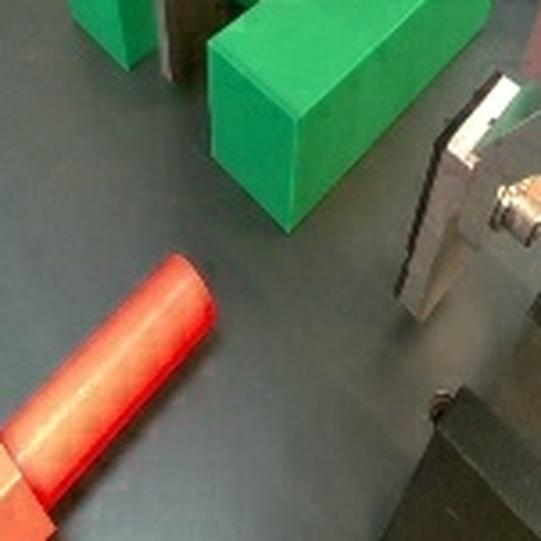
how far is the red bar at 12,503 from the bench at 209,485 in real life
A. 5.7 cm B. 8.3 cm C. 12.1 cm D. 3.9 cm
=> D
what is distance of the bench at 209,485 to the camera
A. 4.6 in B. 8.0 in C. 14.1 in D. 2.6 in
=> A
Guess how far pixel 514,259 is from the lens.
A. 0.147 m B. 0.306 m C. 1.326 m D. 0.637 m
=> A
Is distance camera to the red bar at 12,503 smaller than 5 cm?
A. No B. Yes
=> A
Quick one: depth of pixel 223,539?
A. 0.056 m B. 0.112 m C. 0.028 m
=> B
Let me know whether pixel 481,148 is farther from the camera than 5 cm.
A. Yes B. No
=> A
